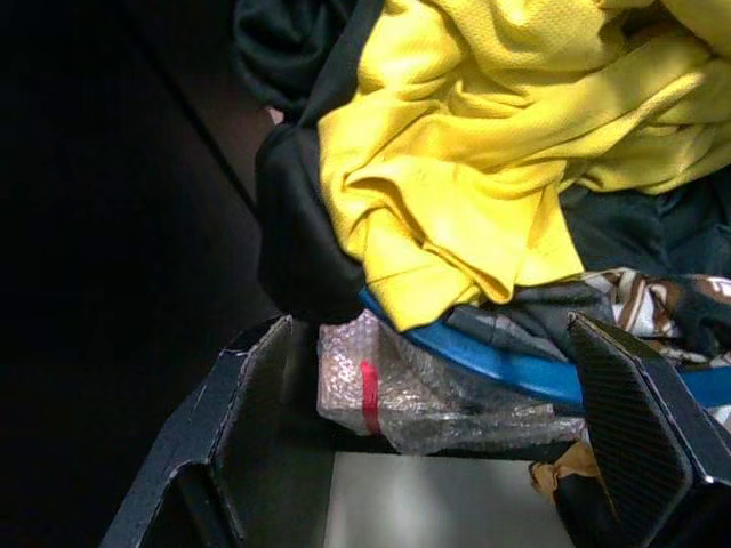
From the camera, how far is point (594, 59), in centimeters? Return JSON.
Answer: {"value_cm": 17.5}
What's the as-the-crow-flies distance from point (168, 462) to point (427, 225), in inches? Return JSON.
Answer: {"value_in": 5.1}
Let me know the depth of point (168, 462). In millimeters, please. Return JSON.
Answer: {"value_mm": 68}
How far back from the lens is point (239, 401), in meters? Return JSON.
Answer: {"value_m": 0.079}
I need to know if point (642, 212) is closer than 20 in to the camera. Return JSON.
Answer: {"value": true}
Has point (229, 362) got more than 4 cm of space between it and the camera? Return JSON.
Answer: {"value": true}
